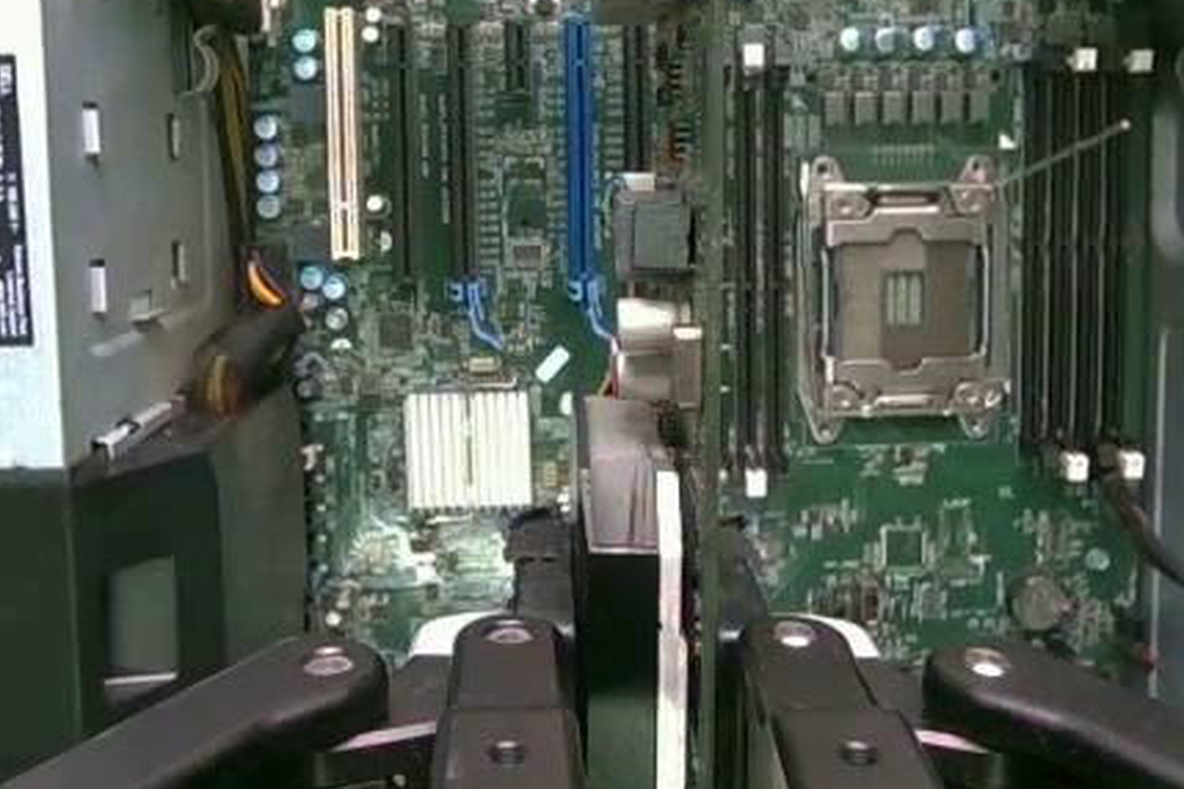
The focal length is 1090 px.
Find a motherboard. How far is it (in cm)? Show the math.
Location: (487, 155)
Opposite edges: (271, 249), (1143, 249)
Span in pixels = 1143 − 271 = 872 px
Physical span ≈ 31.3 cm
Distance from the camera = focal length × physical span / span in pixels = 1090 × 31.3 / 872 = 39.1 cm
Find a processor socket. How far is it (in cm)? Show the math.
Location: (903, 313)
Opposite edges: (902, 186), (902, 415)
Span in pixels = 415 − 186 = 229 px
Physical span ≈ 8.3 cm
Distance from the camera = focal length × physical span / span in pixels = 1090 × 8.3 / 229 = 39.5 cm
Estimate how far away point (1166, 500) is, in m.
0.390
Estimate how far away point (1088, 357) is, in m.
0.393
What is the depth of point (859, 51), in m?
0.386
